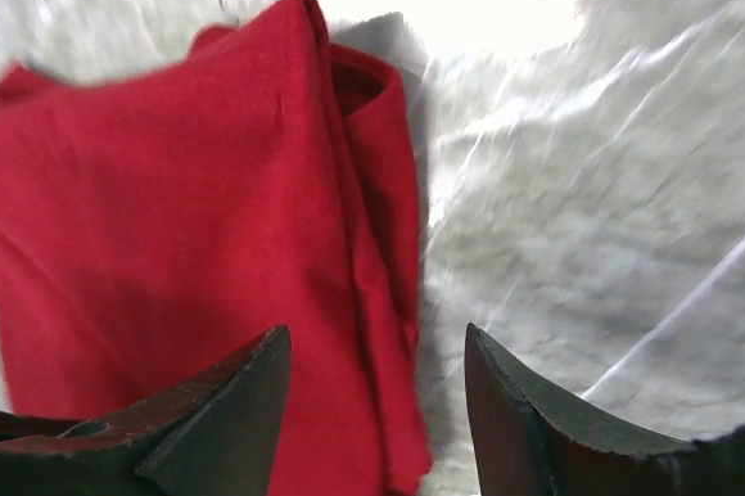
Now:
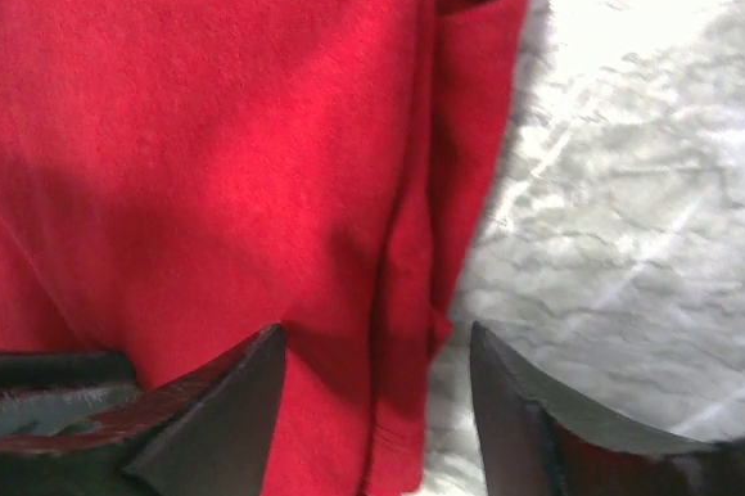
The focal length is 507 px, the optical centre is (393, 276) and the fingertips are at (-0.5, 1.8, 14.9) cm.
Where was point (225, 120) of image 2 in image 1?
[226, 214]
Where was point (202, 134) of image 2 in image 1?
[214, 227]
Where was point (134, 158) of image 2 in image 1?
[172, 255]
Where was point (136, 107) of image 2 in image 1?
[169, 219]
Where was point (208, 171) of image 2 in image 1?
[223, 252]
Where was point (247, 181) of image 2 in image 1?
[248, 253]
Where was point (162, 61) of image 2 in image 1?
[180, 185]
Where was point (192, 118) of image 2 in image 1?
[206, 219]
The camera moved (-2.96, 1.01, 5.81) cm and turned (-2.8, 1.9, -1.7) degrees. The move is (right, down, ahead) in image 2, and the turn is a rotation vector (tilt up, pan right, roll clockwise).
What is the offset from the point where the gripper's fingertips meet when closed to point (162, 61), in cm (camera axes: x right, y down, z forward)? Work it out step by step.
In image 1: (180, 185)
Lens distortion: small
With the camera's turn undone = (180, 185) rotated by (2.8, -1.9, 1.7) degrees = (161, 151)
Parallax in y = 151 - 61 = 90 px
Pixels from centre = 151 - 276 = -125 px
Depth = (focal length × move down - pixels from centre × move ahead) / parallax = (507 × 1.01 - (-125) × 5.81) / 90 = (512.07 - (-726.25)) / 90 = 1238.32 / 90 = 13.8 cm
Right of the camera = (x - centre x) × depth / focal length = (162 - 393) × 13.8 / 507 = -6.3 cm
Down from the camera = (y - centre y) × depth / focal length = (61 - 276) × 13.8 / 507 = -5.9 cm
From the fingertips = (right, down, depth) - fingertips = (-6.3, -5.9, 13.8) - (-0.5, 1.8, 14.9) = (-5.8, -7.7, -1.1) cm
Between the fingers? no
